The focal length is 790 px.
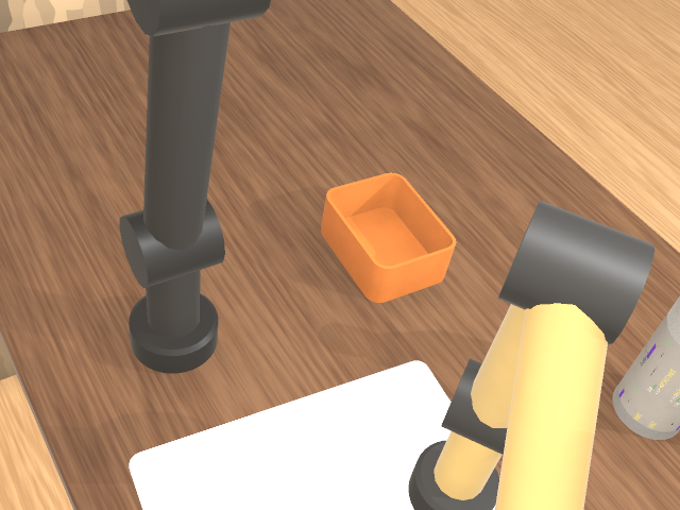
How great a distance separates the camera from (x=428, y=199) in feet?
3.070

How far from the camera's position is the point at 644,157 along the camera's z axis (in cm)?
230.9

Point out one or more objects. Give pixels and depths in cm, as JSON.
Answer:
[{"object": "bin", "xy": [387, 236], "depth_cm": 87.9}]

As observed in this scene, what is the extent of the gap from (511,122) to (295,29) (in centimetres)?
34.4

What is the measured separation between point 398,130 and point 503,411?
0.567 meters

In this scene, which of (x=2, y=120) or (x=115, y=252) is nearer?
(x=115, y=252)

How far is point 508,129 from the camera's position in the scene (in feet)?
3.463

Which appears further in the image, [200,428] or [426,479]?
[200,428]

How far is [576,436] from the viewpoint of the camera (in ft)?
1.239

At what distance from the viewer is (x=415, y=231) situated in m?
0.878

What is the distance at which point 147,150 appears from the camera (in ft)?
1.799

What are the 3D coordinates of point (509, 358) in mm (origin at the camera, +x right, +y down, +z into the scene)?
(100, 61, 464)

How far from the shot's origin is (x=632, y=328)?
32.99 inches

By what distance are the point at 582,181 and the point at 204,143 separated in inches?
24.27

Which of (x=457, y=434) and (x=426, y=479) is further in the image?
(x=426, y=479)

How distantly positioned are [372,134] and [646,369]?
45.8cm

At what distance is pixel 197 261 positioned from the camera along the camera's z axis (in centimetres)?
63.5

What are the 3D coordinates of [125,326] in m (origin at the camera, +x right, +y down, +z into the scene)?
(-0.204, 0.068, 0.750)
